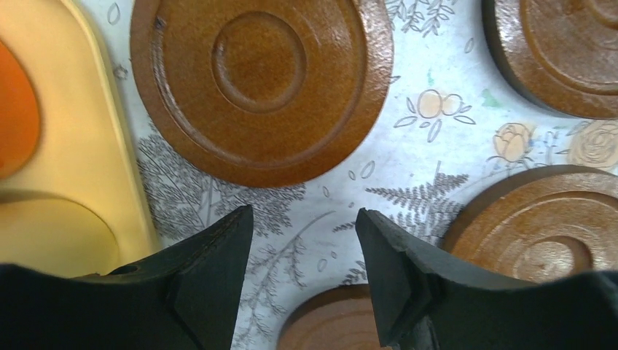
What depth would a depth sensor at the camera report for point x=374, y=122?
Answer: 13.6 cm
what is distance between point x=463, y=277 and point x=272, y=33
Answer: 11.3 cm
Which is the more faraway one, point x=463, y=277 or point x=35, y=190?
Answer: point x=35, y=190
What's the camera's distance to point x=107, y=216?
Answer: 16.6 cm
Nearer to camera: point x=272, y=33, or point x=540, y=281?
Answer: point x=272, y=33
